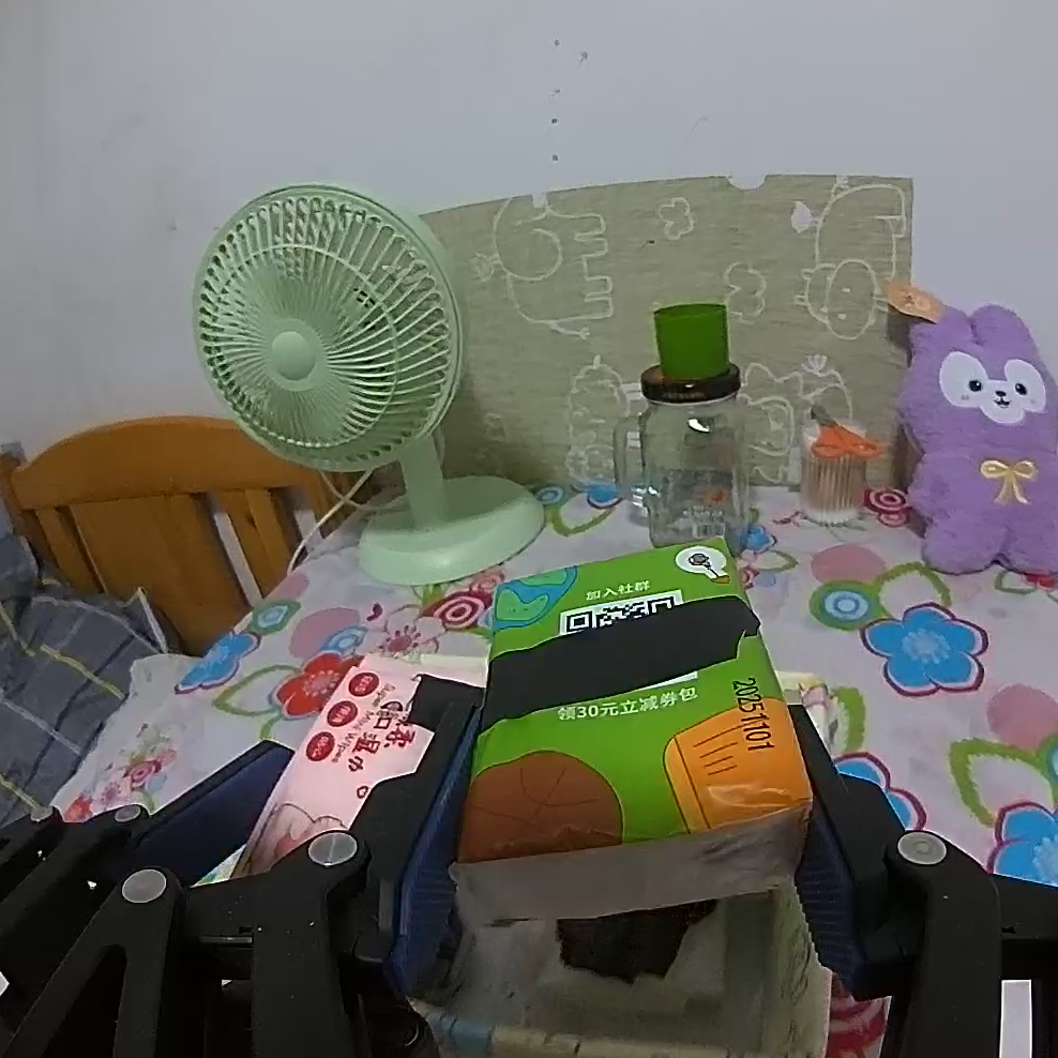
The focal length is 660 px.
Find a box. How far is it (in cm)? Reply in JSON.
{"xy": [633, 765], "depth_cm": 9.2}
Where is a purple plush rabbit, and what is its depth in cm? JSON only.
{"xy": [979, 397], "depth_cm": 43.0}
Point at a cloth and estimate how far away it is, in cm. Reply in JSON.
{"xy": [1019, 721], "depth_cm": 31.6}
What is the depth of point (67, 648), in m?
0.709
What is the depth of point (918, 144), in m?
0.423
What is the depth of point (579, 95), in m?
0.458
